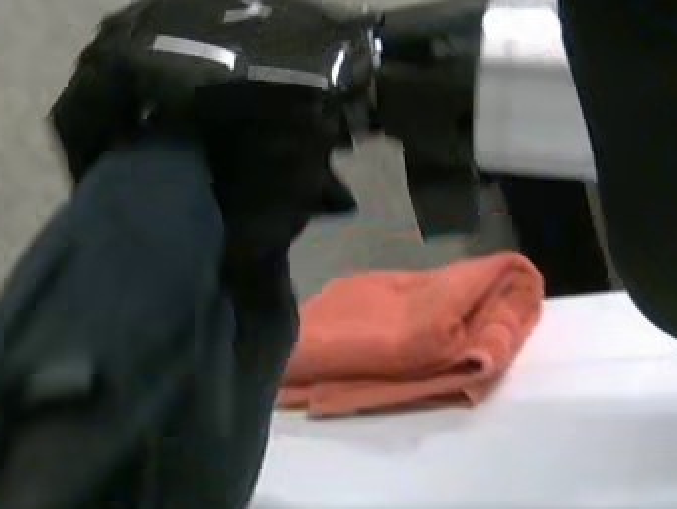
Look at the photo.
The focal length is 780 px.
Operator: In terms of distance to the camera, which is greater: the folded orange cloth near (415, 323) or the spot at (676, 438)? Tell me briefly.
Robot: The folded orange cloth near (415, 323).
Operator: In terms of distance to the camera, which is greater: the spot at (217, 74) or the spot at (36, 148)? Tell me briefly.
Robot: The spot at (36, 148).
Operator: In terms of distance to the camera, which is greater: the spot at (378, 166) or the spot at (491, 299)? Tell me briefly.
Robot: The spot at (378, 166).
